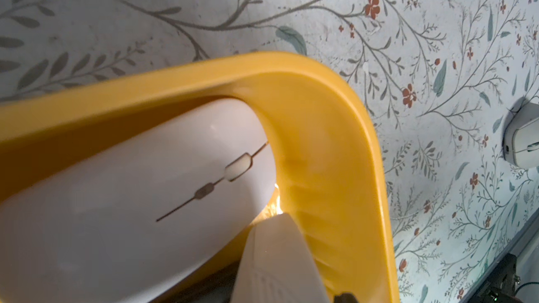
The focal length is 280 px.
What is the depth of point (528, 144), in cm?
33.7
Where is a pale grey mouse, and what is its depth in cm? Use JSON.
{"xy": [531, 135], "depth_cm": 33.5}
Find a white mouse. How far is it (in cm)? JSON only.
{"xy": [110, 229], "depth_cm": 9.5}
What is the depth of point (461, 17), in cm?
26.0
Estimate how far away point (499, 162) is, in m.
0.352
